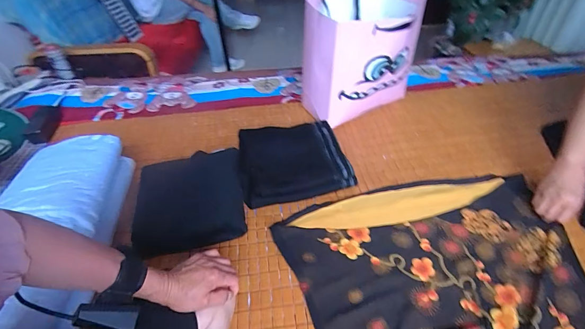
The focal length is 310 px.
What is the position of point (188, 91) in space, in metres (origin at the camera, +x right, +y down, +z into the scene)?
(-0.394, -0.276, 1.167)

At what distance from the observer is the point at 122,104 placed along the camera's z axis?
1083 mm

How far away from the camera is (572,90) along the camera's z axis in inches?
39.08

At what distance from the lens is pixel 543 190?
671 millimetres

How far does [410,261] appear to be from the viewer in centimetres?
62.4

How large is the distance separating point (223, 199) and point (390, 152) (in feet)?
1.61

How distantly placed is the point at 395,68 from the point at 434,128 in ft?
0.72

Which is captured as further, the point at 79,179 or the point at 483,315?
the point at 79,179

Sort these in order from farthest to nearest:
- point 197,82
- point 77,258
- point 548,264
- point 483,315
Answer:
point 197,82, point 548,264, point 483,315, point 77,258

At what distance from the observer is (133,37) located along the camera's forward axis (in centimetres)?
223.0

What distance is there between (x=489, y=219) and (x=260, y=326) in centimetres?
54.9

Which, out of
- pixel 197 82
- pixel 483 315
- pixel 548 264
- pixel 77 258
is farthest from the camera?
pixel 197 82

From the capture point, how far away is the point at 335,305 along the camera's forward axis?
562mm

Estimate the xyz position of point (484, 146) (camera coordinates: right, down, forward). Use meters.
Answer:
(0.548, -0.051, 0.879)

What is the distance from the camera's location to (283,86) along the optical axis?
1.15m

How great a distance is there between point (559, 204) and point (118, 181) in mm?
988

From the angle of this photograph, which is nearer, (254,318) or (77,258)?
(77,258)

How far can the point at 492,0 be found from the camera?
165.4 centimetres

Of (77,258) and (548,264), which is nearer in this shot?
(77,258)

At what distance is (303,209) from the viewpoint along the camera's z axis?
721 millimetres

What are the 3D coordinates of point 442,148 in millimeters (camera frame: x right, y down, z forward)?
(423, -44, 867)

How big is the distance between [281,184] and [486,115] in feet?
2.38

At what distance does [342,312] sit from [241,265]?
0.712 feet
